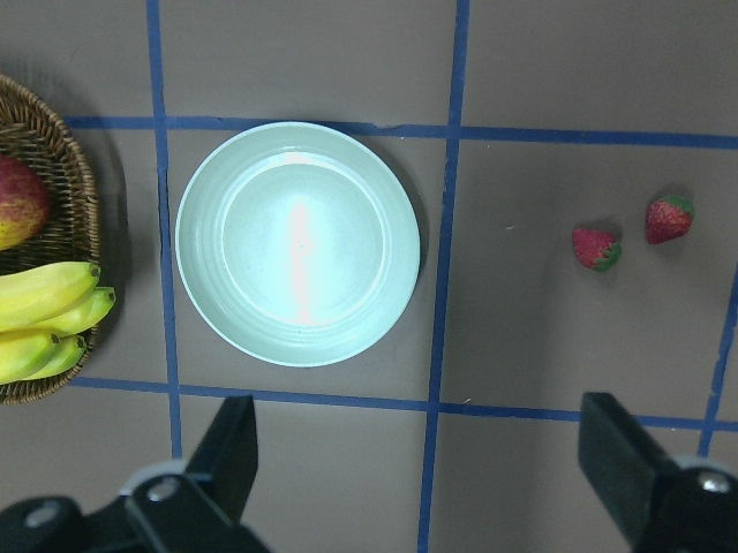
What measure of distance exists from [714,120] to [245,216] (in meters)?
0.37

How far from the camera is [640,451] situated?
0.369 feet

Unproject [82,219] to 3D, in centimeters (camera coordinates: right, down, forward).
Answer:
(-24.3, -4.5, 44.3)

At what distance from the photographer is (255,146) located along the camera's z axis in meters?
0.42

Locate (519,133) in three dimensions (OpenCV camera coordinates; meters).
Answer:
(0.110, -0.110, 0.420)

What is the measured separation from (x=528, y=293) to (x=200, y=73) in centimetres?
32.0

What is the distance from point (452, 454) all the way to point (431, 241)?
0.20 metres

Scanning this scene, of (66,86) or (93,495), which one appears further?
(93,495)

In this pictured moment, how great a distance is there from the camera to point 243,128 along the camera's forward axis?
43.4 cm

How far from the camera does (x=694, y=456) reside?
0.47 m

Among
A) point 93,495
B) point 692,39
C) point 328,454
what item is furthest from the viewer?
point 93,495

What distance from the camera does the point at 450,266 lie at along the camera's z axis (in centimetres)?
44.9

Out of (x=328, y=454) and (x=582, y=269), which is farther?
(x=328, y=454)

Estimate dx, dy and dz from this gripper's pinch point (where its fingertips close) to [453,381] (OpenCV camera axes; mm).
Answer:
(55, 56, 315)

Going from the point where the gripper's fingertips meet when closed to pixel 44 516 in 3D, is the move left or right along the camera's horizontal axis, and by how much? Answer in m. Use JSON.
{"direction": "left", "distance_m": 0.068}

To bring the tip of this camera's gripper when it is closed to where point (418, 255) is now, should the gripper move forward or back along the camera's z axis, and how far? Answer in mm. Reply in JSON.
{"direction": "forward", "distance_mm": 268}

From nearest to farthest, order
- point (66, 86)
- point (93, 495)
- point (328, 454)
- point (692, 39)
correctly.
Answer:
point (692, 39) < point (66, 86) < point (328, 454) < point (93, 495)

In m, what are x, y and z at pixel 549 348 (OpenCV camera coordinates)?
(0.146, 0.063, 0.460)

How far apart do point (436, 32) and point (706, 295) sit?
0.30m

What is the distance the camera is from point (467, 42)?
16.03 inches

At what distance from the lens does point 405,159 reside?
43.1cm

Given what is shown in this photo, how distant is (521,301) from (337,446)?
0.701ft

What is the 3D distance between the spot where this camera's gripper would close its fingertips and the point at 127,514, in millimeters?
86

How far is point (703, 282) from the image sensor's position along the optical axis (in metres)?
0.44

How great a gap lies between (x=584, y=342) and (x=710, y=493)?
0.38 metres

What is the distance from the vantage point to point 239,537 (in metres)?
0.08
